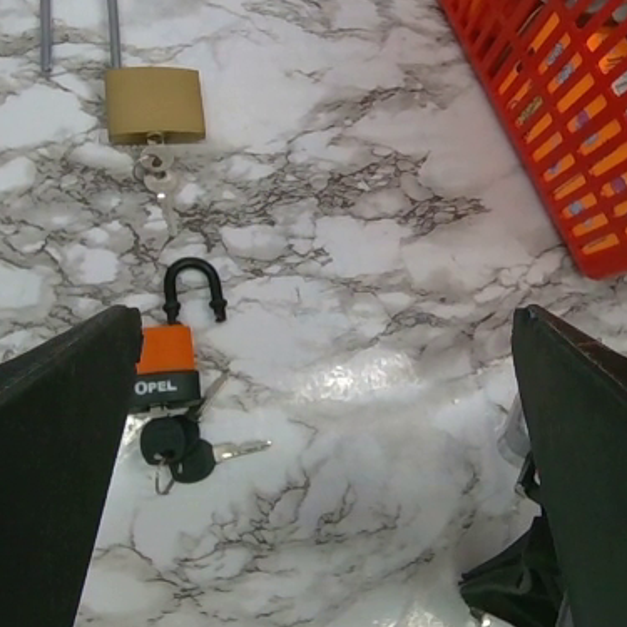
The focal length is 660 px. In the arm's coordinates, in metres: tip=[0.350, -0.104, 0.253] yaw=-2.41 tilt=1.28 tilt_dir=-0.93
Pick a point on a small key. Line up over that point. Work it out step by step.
Small key: at (204, 457)
Going straight down, the gripper lands at: (211, 431)
Gap right in the picture ≈ -0.003 m
Gap up in the picture ≈ -0.014 m
Picture right, in the arm's axes = (cos(yaw), sin(yaw)) = (cos(-2.41), sin(-2.41)) = (-0.744, -0.668)
Picture up, in the arm's axes = (-sin(yaw), cos(yaw)) = (0.668, -0.744)
Move = gap right × picture right + gap up × picture up = -0.003 × (-0.744, -0.668) + (-0.014) × (0.668, -0.744) = (-0.007, 0.012) m
New position = tip + move = (0.350, -0.104) + (-0.007, 0.012) = (0.343, -0.092) m
Distance to move = √((-0.007)² + 0.012²) = 0.014 m
Already lined up (within 0.02 m)? 0.014 < 0.02, so yes
